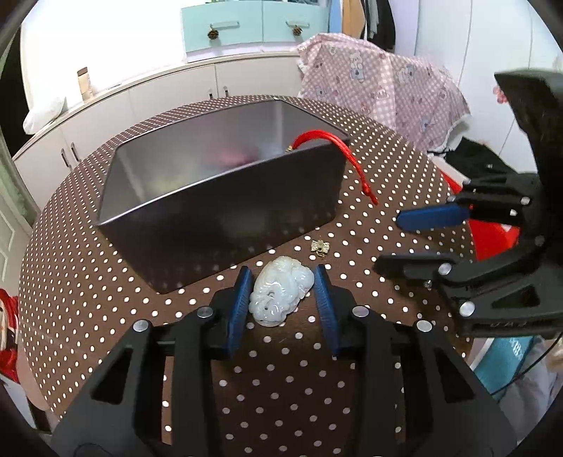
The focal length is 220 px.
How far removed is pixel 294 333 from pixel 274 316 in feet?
0.05

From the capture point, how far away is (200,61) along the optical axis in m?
0.67

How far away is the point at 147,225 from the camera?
82mm

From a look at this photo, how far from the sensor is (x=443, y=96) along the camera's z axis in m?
0.68

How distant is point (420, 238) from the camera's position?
0.15 metres

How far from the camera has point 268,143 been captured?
0.19 meters

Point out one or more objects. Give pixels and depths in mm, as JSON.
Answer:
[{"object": "white jade pendant", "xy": [280, 294], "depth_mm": 112}, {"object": "metal box", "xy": [218, 197], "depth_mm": 93}]

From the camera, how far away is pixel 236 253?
12.6cm

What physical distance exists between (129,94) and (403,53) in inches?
59.26

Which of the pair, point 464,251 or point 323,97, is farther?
point 323,97

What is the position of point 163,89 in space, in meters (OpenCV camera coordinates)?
(-0.479, -0.515, 0.666)

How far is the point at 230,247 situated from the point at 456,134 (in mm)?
1360

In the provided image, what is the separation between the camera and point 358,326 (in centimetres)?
6.8

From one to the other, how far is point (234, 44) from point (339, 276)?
1056 millimetres

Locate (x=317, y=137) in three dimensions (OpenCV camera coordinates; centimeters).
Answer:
(1.9, -4.4, 11.2)

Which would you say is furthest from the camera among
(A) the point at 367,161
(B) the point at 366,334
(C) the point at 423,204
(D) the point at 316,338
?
(A) the point at 367,161

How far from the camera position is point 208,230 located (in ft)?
0.34

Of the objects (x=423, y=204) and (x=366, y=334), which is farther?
(x=423, y=204)
